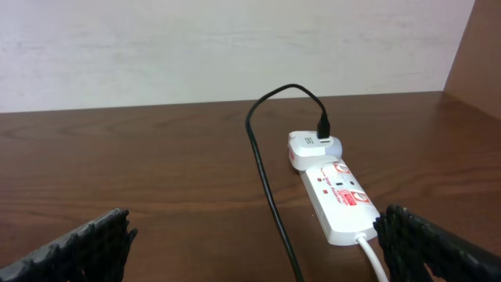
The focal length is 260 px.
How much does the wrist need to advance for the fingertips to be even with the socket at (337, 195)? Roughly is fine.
Around 18 centimetres to go.
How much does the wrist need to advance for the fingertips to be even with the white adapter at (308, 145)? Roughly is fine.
Around 24 centimetres to go.
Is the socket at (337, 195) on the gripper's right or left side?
My answer: right.
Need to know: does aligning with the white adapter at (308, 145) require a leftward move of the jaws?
No.
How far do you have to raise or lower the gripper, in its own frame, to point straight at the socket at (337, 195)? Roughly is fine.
The up/down offset of the socket at (337, 195) from the tool axis, in the gripper frame, is 11 centimetres down.
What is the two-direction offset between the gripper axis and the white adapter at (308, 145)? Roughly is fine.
Go 8 centimetres to the right and 8 centimetres down.
